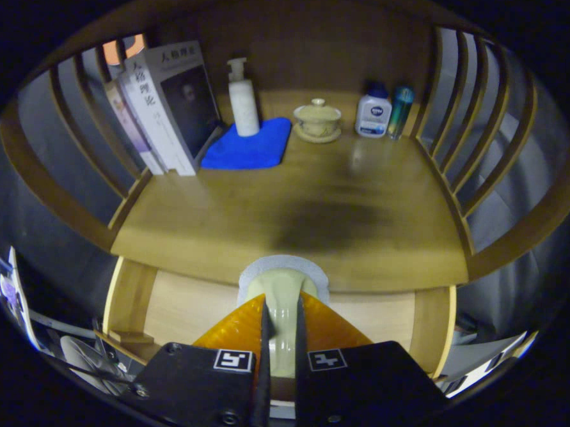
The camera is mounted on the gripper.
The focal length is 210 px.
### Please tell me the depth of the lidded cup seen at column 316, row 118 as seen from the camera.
Around 305 mm.

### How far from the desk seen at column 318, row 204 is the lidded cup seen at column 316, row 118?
They're about 172 mm apart.

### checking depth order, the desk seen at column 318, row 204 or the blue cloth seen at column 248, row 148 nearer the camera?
Should be the desk.

